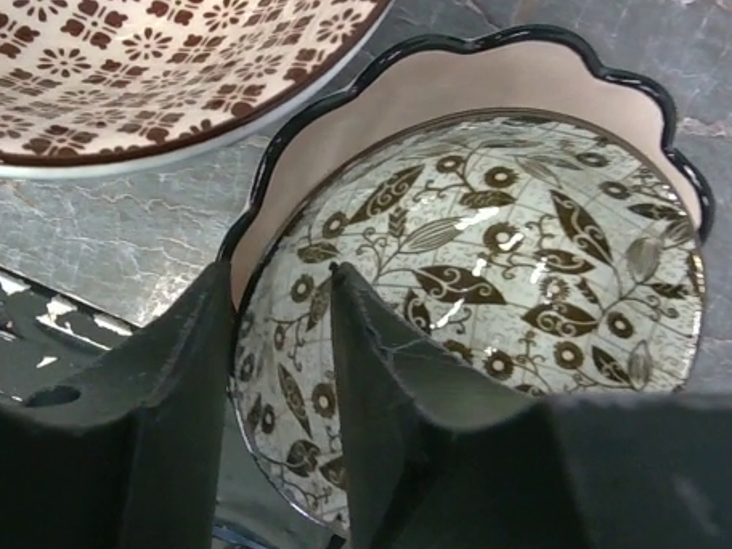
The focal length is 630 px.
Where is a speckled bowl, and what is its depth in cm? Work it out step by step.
Pixel: (519, 228)
Opposite edges: (238, 346), (679, 157)
Size in pixels = √((679 - 238)² + (346 - 157)²) = 480 px
Actual size ≈ 12.8 cm
Distance from the camera = focal length × actual size / size in pixels = 630 × 12.8 / 480 = 16.8 cm
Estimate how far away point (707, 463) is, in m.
0.032
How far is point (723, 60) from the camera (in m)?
0.207
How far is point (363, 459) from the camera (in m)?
0.086
